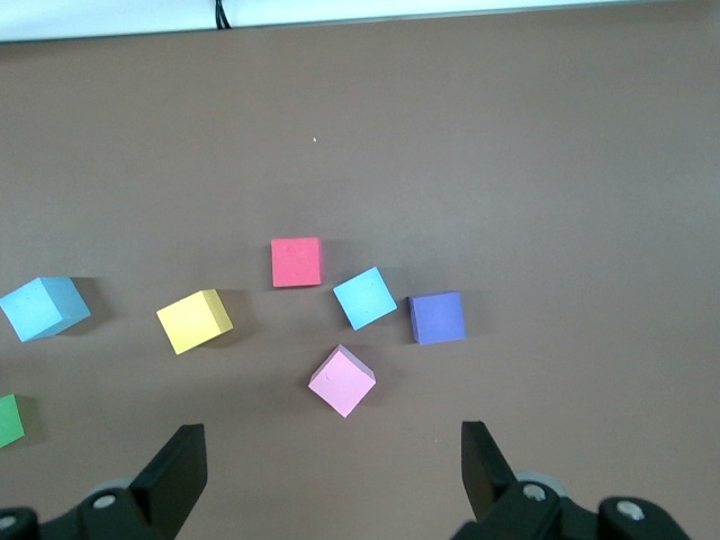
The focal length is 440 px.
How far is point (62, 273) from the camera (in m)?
0.60
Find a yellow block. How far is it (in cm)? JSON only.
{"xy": [196, 320], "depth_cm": 54.1}
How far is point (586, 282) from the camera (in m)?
0.61
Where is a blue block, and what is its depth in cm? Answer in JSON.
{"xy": [46, 306], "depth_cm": 54.0}
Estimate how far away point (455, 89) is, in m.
0.61
